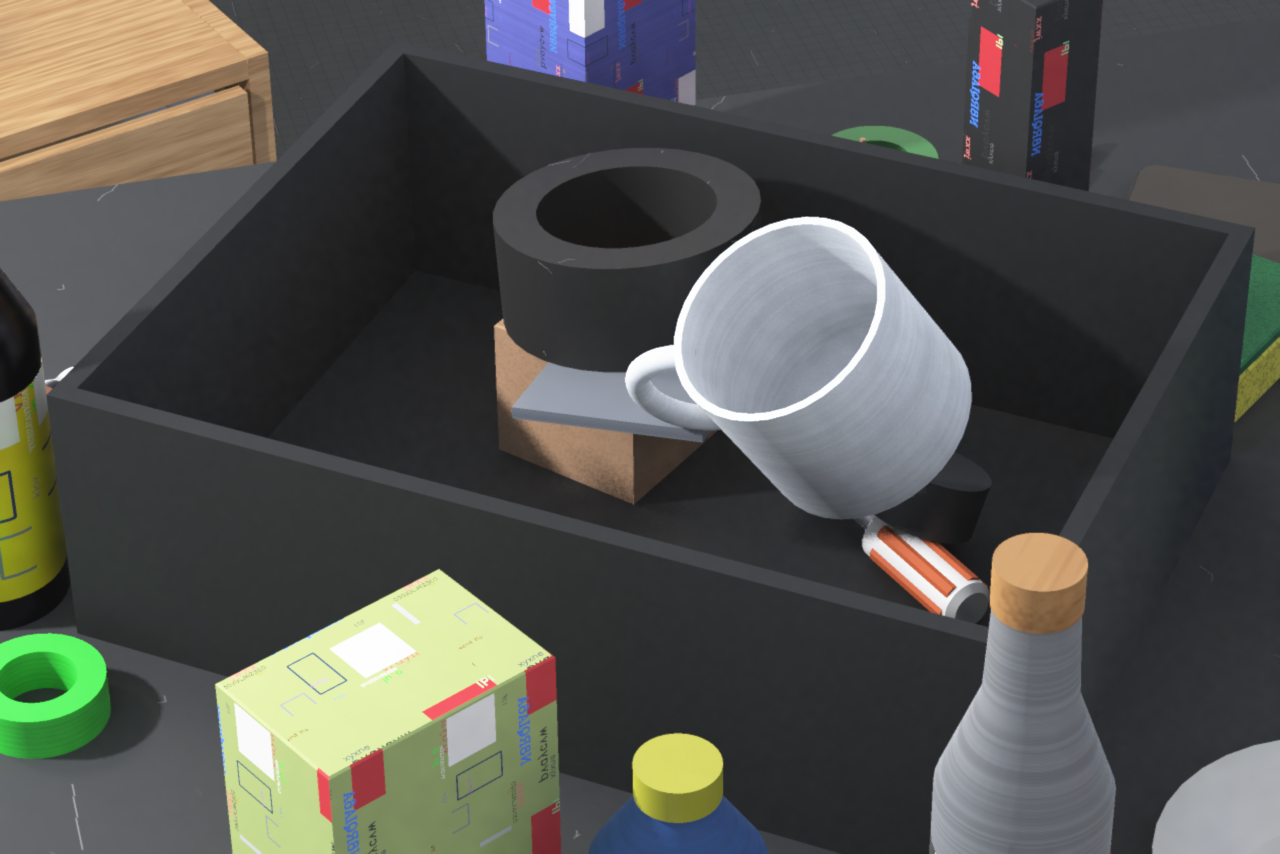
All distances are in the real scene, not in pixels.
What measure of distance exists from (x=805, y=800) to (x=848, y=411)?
14.8 centimetres

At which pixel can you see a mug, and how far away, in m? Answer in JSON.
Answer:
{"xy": [796, 344], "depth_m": 1.434}

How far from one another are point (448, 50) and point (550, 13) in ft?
5.968

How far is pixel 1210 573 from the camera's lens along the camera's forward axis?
4.917ft

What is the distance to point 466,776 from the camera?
120.6 cm

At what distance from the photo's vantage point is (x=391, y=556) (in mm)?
1374

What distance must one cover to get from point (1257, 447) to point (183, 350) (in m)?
0.468

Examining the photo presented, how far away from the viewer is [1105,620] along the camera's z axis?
1.396 metres

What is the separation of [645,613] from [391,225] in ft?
1.213

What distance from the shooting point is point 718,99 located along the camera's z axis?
71.41 inches

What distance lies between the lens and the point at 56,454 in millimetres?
1420

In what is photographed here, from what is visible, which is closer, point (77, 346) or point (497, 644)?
point (497, 644)

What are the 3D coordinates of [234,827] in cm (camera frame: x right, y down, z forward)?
(-13.9, 13.7, 123.3)

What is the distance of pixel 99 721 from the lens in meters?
1.421

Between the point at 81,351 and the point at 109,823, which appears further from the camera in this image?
the point at 81,351

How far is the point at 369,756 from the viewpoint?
1.168 meters

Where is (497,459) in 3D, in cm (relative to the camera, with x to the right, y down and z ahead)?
(-6.2, 1.4, 156.3)

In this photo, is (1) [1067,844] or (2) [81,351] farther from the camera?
(2) [81,351]
